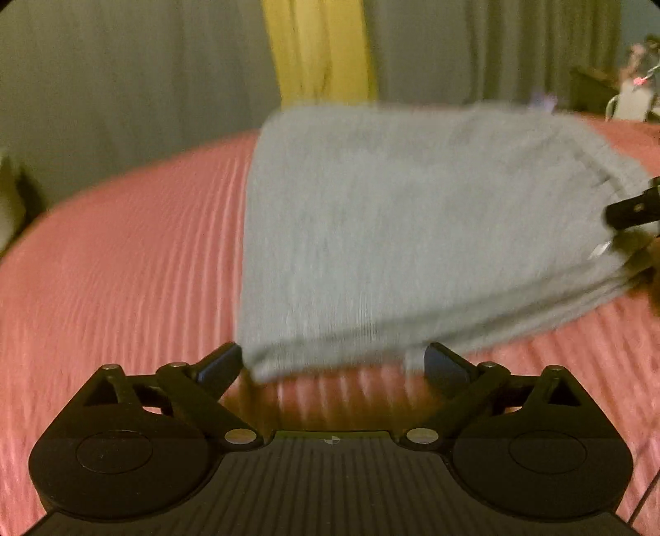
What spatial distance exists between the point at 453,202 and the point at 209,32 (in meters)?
0.950

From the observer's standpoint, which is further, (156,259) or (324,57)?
(324,57)

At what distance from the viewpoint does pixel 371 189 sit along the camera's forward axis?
0.172 metres

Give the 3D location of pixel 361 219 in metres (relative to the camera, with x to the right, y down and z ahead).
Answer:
(0.015, -0.026, 0.155)

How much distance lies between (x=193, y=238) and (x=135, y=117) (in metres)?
0.953

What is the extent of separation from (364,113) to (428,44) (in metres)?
0.900

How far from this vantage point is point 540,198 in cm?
15.6

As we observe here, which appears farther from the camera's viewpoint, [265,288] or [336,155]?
[336,155]

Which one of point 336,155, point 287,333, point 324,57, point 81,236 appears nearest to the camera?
point 287,333

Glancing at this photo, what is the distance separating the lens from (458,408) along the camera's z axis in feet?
0.228

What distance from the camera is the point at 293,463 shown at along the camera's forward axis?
5.3cm

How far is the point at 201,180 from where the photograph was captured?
11.88 inches

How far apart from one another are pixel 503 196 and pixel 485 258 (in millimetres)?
65

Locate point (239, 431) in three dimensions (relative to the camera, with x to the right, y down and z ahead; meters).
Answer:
(-0.022, 0.037, 0.062)

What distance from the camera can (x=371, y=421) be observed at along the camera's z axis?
0.131m

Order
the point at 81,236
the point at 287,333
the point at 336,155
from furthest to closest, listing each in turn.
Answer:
the point at 81,236
the point at 336,155
the point at 287,333

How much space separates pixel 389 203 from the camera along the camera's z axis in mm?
162

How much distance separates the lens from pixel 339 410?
136mm

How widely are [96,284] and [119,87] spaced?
0.941 meters

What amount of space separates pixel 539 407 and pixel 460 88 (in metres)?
1.211

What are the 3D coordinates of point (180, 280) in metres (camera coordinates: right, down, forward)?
(-0.109, 0.006, 0.201)

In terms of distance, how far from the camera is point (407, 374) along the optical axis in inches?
5.60

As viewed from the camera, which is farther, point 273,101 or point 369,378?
point 273,101
